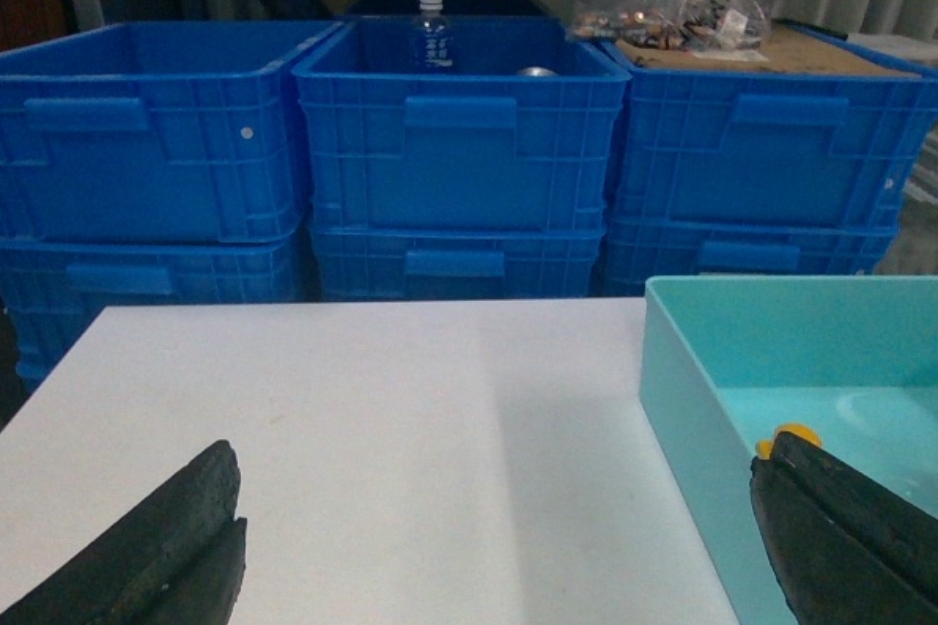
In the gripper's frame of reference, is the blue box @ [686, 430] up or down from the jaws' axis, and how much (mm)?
down: 200 millimetres
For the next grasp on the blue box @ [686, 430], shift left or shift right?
right
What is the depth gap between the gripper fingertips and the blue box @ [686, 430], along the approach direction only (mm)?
227 millimetres
